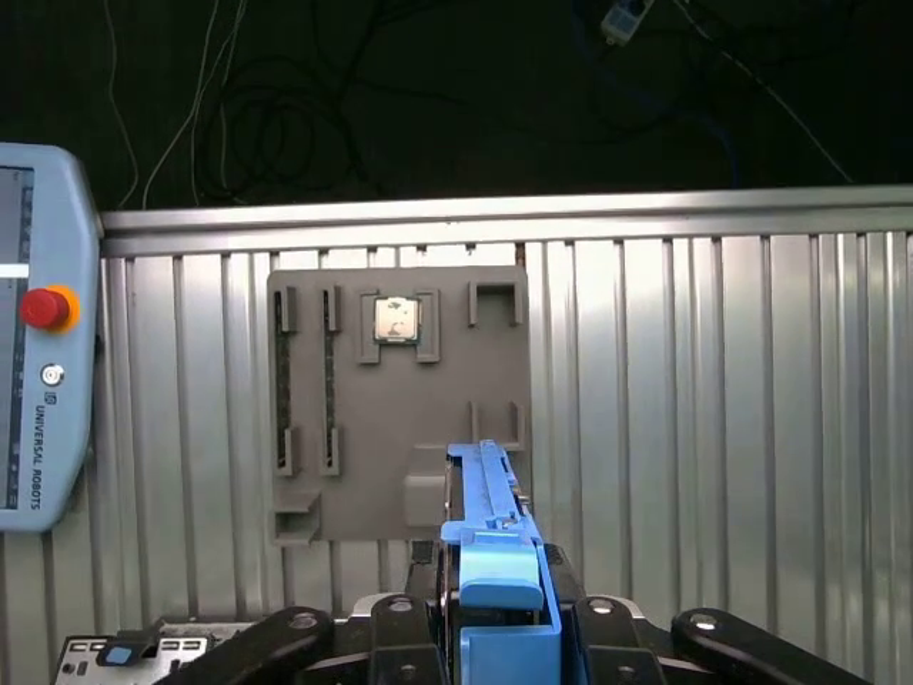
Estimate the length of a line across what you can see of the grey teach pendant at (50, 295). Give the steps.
Actual span ~ 29.0 cm
Opposite edges: (50, 146), (50, 527)
Apparent span = 527 - 146 = 381 px
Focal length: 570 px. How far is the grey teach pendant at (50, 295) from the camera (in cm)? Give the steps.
Depth = focal length * actual span / apparent span = 570 * 29.0 / 381 = 43.4 cm
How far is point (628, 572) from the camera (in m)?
0.46
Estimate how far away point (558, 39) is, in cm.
128.3
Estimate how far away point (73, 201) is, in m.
0.42
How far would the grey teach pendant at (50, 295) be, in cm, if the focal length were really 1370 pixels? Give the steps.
Depth = focal length * actual span / apparent span = 1370 * 29.0 / 381 = 104.3 cm
